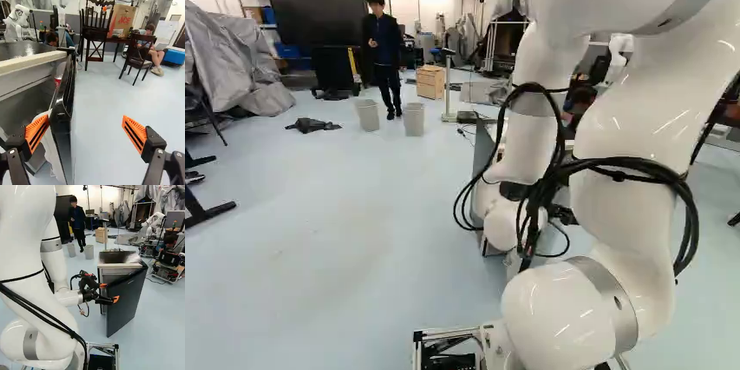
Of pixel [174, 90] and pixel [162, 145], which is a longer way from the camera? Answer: pixel [174, 90]
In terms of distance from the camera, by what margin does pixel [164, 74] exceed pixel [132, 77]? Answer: roughly 41 cm
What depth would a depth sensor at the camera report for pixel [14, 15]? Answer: roughly 172 cm
